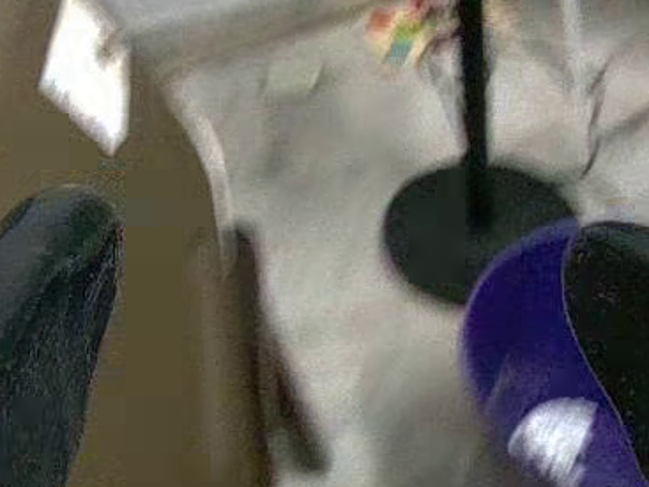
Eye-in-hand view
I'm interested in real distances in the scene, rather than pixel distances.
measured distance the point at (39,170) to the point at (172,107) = 0.173 m
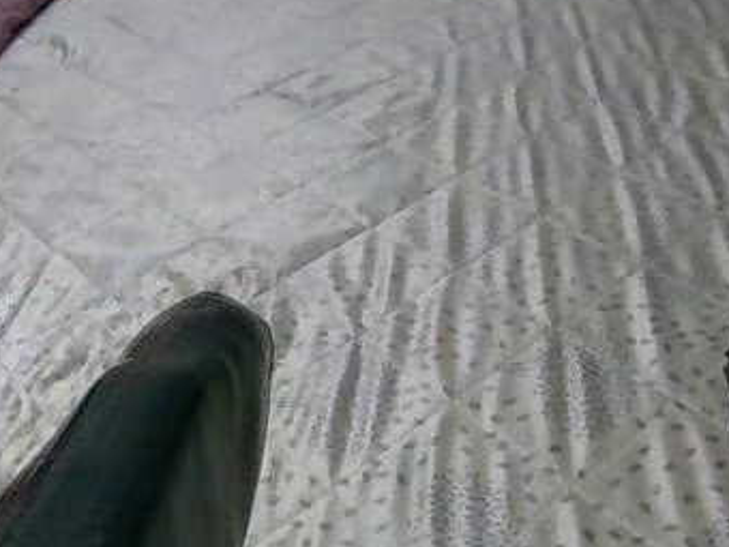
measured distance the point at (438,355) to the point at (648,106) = 0.366 m
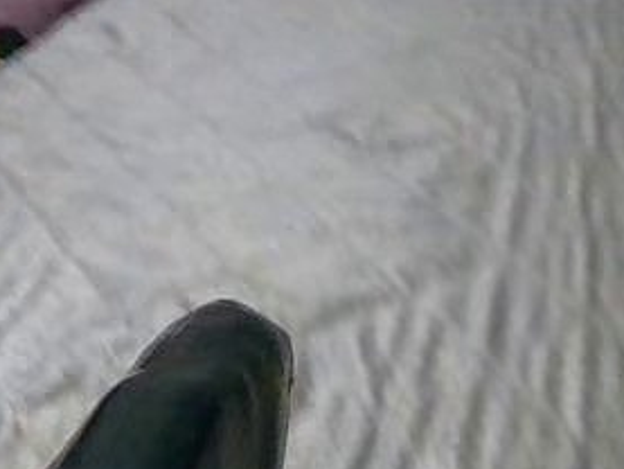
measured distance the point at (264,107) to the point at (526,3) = 0.423 m
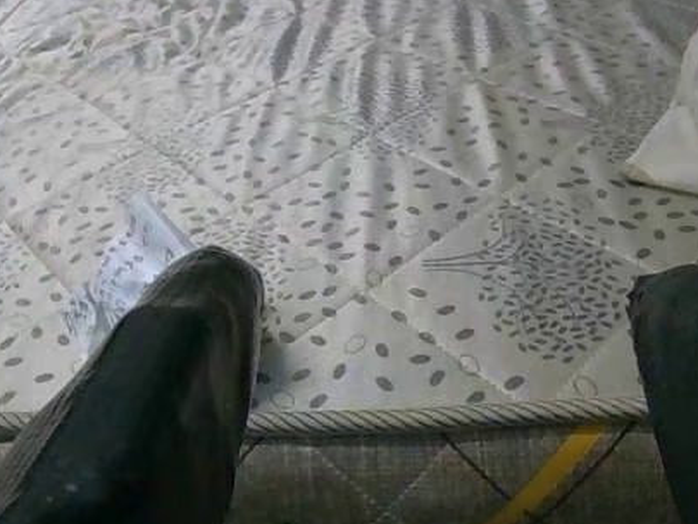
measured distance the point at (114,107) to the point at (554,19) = 0.339 m
